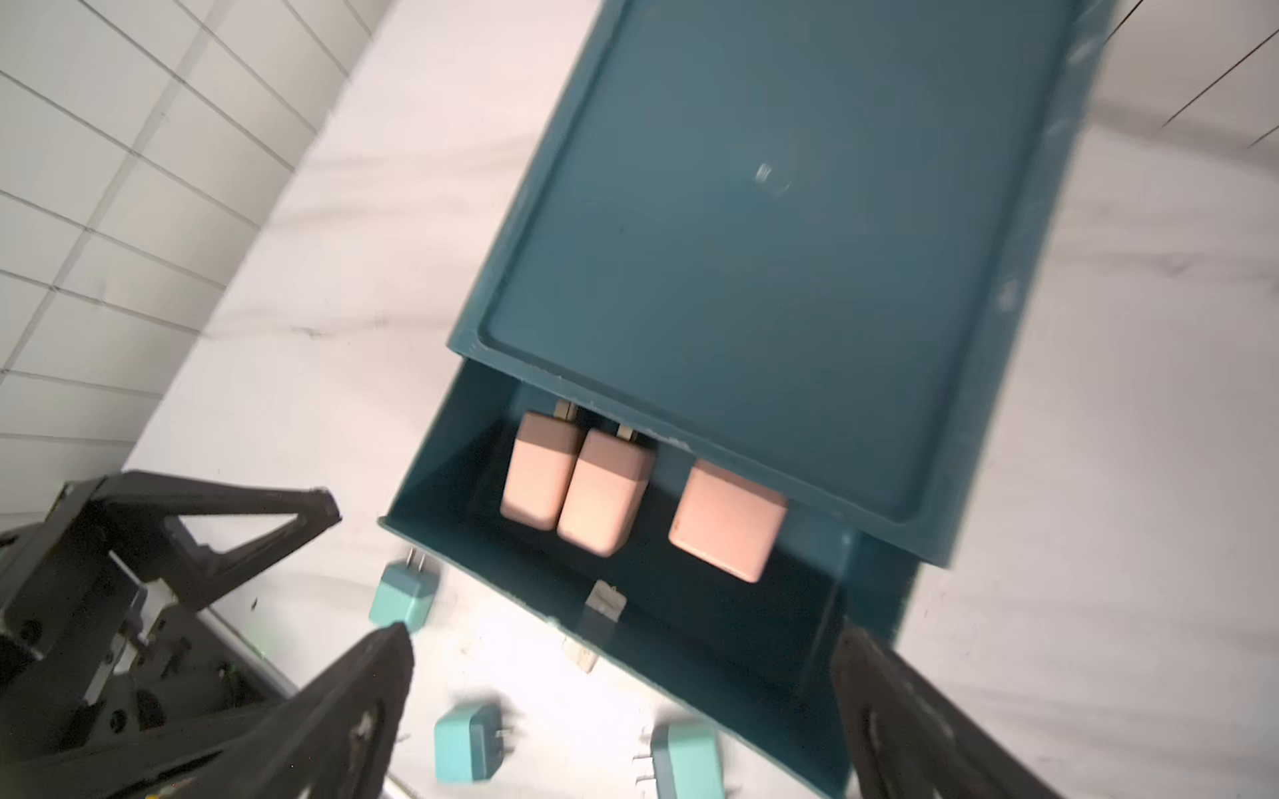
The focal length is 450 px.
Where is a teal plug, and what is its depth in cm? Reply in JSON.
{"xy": [406, 589], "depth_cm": 37.1}
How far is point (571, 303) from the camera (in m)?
0.18
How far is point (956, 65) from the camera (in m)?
0.17
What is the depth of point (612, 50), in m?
0.20
